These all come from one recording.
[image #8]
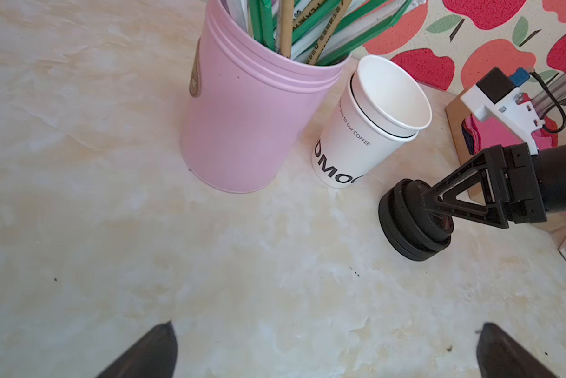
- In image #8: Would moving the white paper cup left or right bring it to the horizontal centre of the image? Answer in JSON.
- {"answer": "left"}
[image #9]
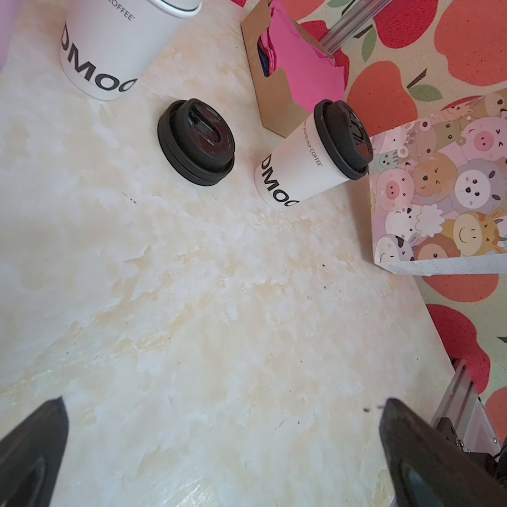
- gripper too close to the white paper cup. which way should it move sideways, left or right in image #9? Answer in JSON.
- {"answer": "right"}
